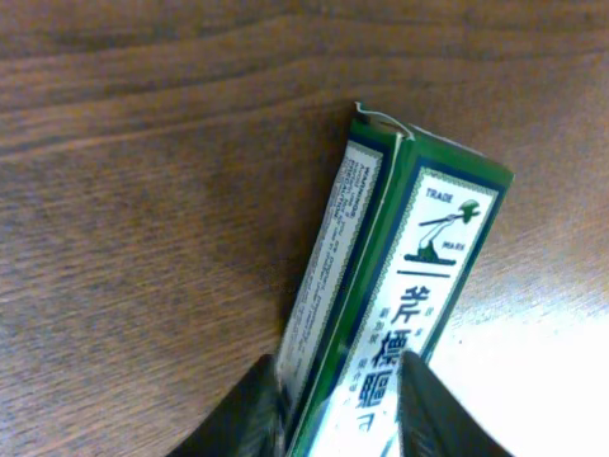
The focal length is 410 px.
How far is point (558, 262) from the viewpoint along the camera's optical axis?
0.155m

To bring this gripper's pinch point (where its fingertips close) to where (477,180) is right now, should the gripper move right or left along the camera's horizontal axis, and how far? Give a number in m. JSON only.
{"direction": "right", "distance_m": 0.028}

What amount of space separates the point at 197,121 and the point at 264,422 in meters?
0.058

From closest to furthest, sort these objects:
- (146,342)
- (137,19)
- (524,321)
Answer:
(137,19), (146,342), (524,321)

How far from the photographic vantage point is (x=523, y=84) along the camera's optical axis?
11.0cm

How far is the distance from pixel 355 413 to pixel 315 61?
76 millimetres

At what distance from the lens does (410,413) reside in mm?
77

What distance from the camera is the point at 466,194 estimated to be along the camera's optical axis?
82 mm

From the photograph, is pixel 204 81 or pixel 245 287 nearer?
pixel 204 81

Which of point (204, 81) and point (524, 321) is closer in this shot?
point (204, 81)

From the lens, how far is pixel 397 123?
0.283 ft

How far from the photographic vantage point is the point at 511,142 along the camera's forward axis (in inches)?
4.63

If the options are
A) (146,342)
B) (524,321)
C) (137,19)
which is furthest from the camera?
(524,321)

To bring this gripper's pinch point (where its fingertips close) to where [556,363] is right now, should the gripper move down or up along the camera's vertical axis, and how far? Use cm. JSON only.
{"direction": "down", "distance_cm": 3.3}

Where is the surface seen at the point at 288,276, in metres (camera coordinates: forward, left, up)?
(0.101, 0.004, -0.012)

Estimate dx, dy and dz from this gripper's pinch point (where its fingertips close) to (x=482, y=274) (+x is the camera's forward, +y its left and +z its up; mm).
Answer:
(41, -53, 18)

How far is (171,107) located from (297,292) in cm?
5.2

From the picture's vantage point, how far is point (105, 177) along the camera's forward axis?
0.250ft

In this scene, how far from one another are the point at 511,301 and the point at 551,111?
0.071 metres

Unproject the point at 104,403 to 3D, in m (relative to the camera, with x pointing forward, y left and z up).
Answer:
(0.094, 0.043, -0.038)

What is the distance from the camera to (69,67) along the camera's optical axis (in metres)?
0.068

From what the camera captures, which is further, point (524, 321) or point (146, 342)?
point (524, 321)

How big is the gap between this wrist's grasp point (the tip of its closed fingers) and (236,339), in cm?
2.6

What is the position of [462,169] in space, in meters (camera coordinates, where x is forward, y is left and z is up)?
(0.079, -0.031, 0.012)

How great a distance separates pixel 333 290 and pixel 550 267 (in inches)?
4.47

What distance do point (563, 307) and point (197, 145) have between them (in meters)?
0.170

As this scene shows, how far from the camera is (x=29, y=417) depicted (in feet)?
0.288
